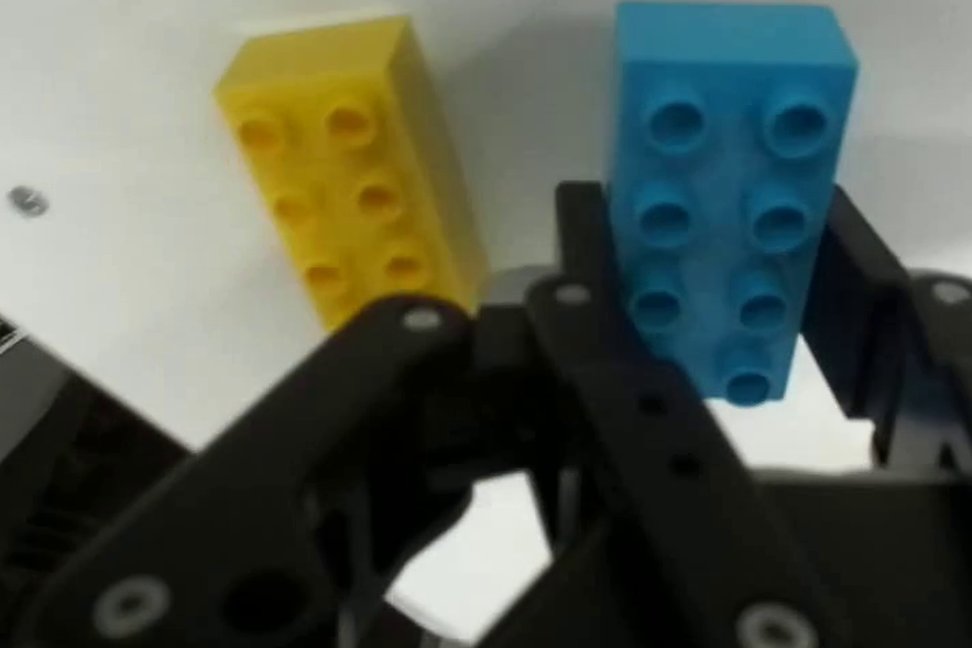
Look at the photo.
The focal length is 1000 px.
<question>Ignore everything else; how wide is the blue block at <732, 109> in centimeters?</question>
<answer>From the image, the width of the blue block at <732, 109> is estimated at 3.2 cm.</answer>
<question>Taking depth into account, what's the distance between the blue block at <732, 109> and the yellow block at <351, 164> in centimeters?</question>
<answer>distance from the blue block at <732, 109> to the yellow block at <351, 164> is roughly 6.4 cm</answer>
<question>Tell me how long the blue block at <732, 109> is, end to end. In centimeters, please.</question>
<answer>Lengthwise, the blue block at <732, 109> comes in at around 6.3 cm.</answer>
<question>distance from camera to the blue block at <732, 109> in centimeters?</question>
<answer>The z-distance from the camera to the blue block at <732, 109> is 13.8 cm.</answer>
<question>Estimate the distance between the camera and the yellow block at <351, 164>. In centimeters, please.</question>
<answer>From where the picture was taken, the yellow block at <351, 164> is about 16.6 cm away.</answer>
